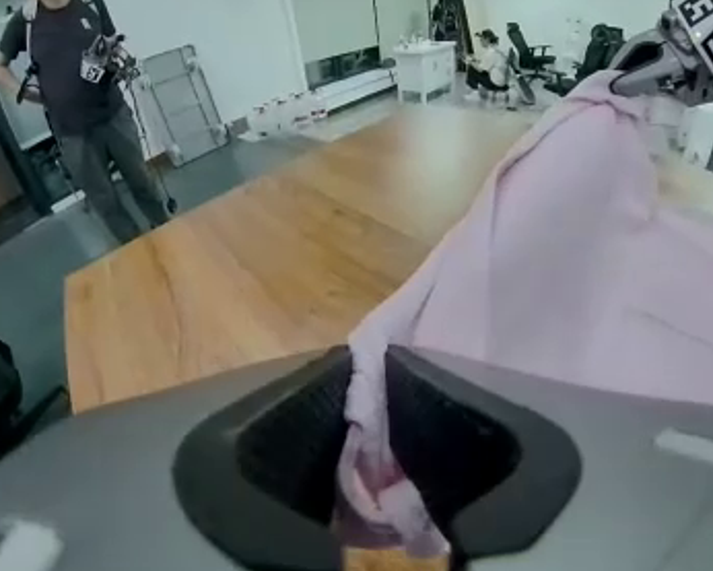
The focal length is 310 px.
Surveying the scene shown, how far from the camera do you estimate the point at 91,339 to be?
0.364m

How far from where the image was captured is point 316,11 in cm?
299.1

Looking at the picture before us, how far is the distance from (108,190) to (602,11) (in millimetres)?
7046

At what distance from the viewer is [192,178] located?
253.8 centimetres

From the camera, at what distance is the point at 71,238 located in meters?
2.092

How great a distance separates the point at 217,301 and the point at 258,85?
3.590 metres

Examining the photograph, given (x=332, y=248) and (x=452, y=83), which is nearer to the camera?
(x=332, y=248)

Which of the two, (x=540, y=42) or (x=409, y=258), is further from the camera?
(x=540, y=42)

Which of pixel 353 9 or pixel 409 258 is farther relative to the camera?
pixel 353 9

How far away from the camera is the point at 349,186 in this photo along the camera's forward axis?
0.543 m

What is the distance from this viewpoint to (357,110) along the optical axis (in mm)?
3853

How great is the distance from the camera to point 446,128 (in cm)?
67.6

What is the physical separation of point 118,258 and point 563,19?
22.469ft

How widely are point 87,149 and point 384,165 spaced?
4.677ft

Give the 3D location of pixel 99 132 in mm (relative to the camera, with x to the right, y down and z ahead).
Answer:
(-1204, -624, 1076)

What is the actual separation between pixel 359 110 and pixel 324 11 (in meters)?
1.484

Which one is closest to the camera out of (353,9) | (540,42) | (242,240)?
(242,240)

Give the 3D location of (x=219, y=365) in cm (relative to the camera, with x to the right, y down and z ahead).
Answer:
(-14.6, 9.2, 33.1)

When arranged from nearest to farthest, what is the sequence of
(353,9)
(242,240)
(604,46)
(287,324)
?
(287,324) → (242,240) → (604,46) → (353,9)

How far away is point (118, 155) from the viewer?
1222 millimetres

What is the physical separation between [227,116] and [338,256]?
133.24 inches

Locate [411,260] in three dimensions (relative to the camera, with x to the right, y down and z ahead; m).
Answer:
(0.070, -0.030, 0.398)

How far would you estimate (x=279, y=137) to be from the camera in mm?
3060
